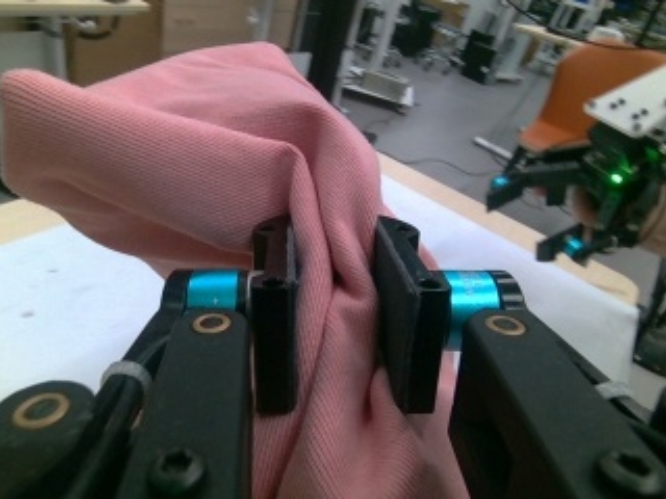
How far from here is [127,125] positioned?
93 mm

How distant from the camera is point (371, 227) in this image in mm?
109

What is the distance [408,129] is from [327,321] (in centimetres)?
290.7

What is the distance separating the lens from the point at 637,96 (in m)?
0.381

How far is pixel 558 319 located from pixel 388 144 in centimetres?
216.7

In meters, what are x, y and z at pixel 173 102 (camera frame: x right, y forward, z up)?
(-0.042, 0.115, 0.038)

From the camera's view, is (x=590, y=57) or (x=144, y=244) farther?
(x=590, y=57)

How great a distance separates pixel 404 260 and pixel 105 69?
99.54 inches

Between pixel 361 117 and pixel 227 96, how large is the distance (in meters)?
2.824

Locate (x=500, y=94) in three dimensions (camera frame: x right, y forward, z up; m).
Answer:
(1.489, 4.190, 1.392)

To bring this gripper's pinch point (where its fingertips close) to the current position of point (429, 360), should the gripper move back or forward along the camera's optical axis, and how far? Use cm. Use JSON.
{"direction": "back", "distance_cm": 3.1}

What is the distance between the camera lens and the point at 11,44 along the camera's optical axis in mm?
1477

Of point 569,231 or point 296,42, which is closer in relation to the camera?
point 569,231

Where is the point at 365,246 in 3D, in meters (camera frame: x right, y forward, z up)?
(0.007, 0.107, 0.001)

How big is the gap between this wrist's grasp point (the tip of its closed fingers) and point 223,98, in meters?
0.056

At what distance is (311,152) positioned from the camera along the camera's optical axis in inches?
4.62

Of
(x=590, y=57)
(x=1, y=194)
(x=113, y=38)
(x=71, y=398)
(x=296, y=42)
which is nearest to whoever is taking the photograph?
(x=71, y=398)

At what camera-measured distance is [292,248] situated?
0.096 m

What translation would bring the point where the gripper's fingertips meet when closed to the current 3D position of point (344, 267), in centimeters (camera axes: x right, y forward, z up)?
(0.3, -1.5, 0.4)

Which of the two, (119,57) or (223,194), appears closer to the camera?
(223,194)

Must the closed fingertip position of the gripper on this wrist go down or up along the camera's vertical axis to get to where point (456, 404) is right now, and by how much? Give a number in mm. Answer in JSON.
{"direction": "down", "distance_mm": 19}

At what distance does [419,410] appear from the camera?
0.281 ft

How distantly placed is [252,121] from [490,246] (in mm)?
544

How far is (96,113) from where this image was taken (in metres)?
0.091

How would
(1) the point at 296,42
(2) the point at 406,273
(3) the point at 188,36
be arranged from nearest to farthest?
(2) the point at 406,273 → (3) the point at 188,36 → (1) the point at 296,42

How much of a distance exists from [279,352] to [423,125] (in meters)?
3.088

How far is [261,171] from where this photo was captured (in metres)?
0.105
